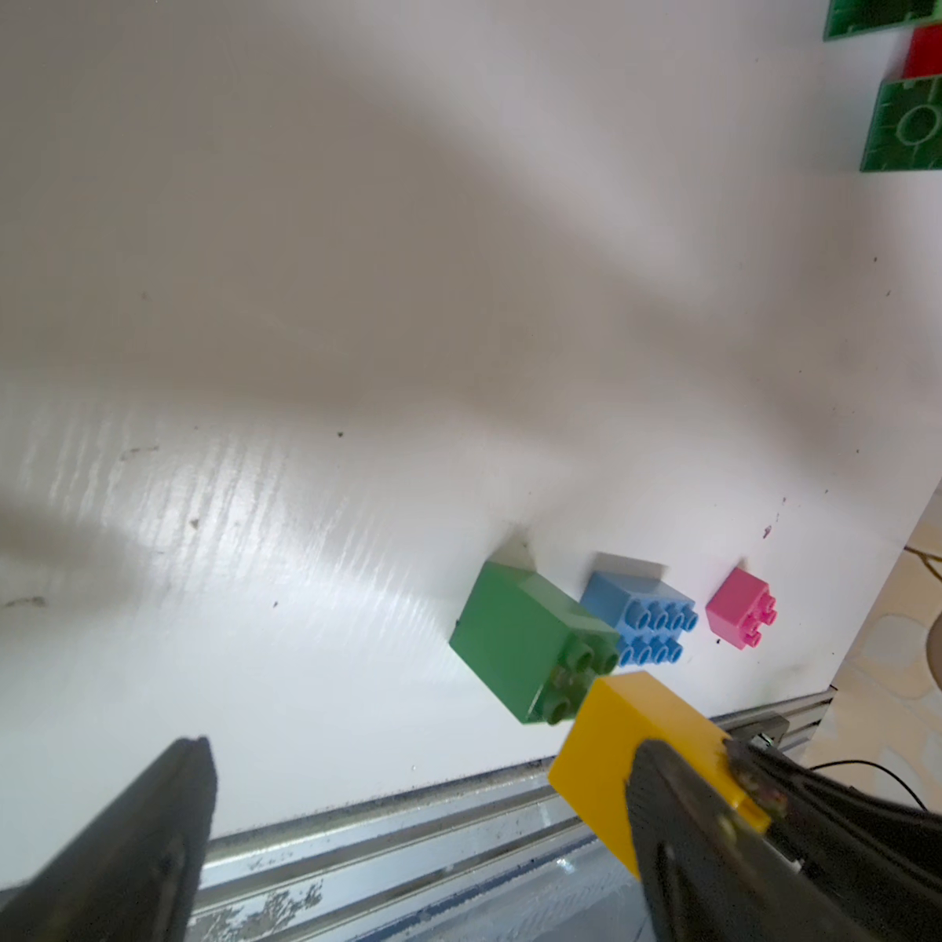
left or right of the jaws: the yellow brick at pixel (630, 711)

Right.

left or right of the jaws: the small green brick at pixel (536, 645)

Right.

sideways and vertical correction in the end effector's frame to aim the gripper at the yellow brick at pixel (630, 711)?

Right: 6 cm, then down: 3 cm.

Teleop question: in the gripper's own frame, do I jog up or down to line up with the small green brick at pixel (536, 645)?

Down.

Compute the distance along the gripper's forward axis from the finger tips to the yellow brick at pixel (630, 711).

Roughly 4 cm.

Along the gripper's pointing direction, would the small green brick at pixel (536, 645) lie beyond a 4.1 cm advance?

Yes.

